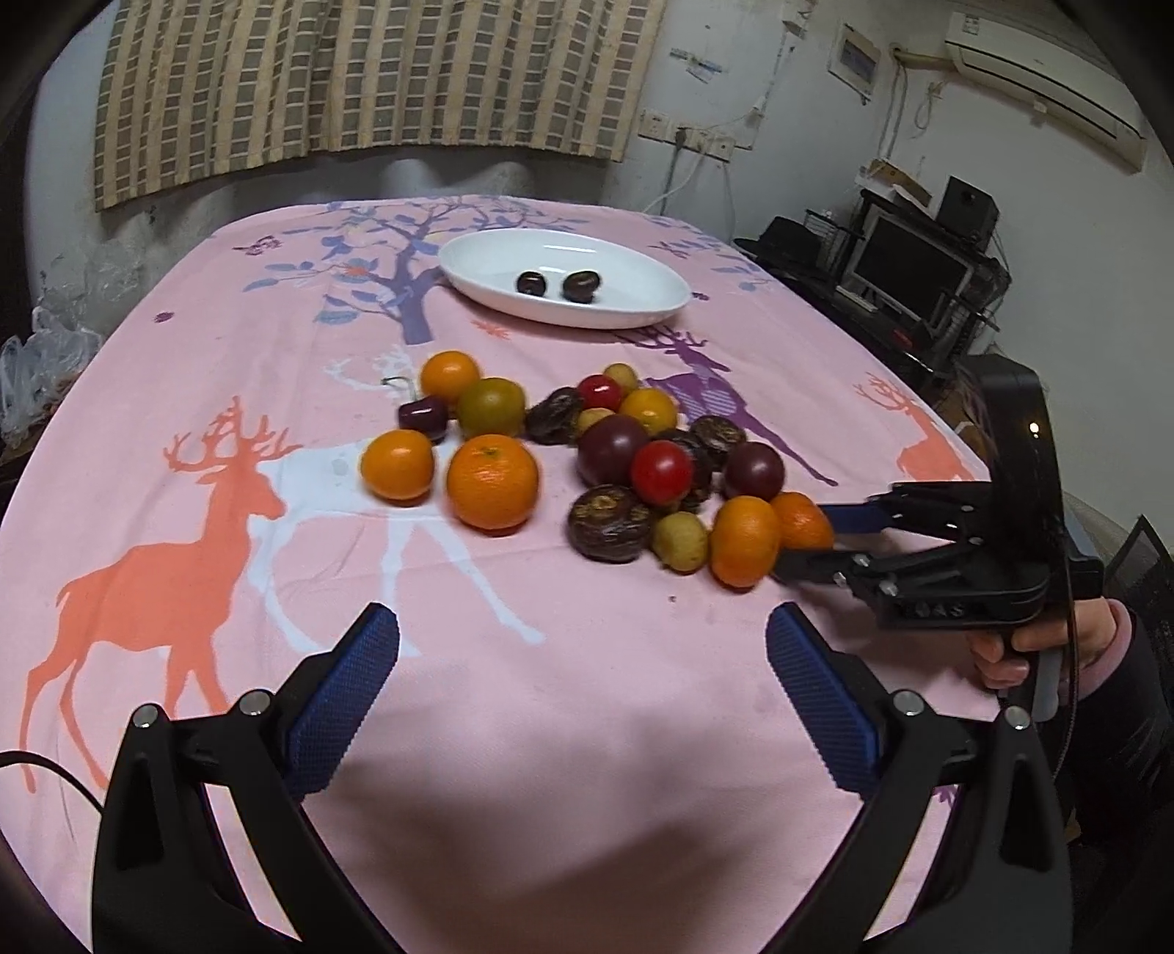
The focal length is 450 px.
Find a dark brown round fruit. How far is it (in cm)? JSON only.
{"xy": [609, 525], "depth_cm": 20.1}
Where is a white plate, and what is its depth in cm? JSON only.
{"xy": [637, 293], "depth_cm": 45.9}
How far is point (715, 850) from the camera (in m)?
0.117
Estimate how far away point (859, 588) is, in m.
0.168
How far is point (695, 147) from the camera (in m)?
1.064
